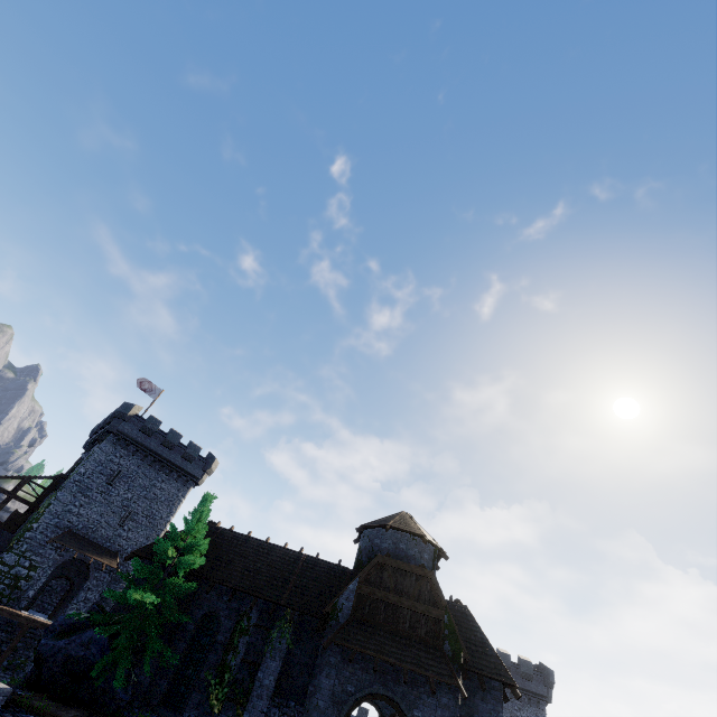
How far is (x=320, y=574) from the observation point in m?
22.1

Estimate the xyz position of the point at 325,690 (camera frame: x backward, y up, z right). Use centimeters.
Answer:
(-1554, -1440, -143)

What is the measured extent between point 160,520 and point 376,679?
28.5 m

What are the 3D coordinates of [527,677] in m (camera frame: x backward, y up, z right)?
(-42.41, -37.70, 19.94)

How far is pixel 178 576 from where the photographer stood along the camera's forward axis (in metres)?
19.9

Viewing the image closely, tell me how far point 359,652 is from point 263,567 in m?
7.88

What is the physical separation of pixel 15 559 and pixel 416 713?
104 feet

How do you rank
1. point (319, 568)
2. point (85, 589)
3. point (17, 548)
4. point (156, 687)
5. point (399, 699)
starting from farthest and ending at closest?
point (85, 589)
point (17, 548)
point (319, 568)
point (156, 687)
point (399, 699)

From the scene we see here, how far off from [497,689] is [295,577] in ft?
39.1

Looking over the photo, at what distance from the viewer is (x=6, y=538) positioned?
29250mm

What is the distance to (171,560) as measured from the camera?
19203mm

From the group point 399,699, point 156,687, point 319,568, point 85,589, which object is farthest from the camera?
point 85,589

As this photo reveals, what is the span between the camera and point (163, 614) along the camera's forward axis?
17672 mm

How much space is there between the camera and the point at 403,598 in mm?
18016

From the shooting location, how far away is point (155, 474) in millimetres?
36625

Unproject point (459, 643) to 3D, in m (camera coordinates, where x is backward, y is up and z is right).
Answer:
(-16.88, -13.42, 4.77)

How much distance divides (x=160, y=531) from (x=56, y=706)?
2334cm

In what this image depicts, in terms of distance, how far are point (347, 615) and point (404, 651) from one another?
9.77ft

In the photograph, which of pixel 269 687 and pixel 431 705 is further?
pixel 269 687

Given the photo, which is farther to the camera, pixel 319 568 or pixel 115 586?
pixel 115 586

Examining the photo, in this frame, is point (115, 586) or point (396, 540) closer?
point (396, 540)

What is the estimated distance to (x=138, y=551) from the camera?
21.2 m

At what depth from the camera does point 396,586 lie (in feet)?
60.5
